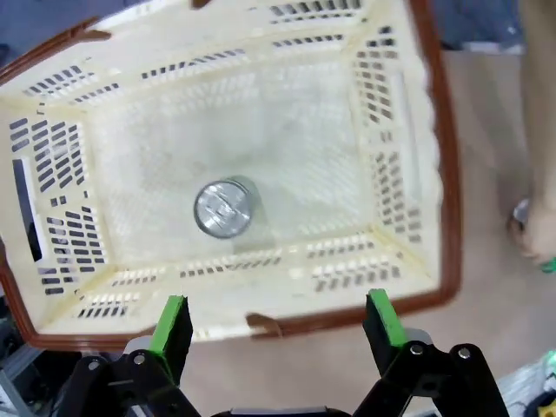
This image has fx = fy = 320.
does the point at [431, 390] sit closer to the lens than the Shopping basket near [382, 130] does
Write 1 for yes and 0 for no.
1
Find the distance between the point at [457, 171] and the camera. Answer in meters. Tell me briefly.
The camera sees the point at [457, 171] at a depth of 0.185 meters.
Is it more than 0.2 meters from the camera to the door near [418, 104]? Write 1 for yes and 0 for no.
This image doesn't seem to have a door in it.
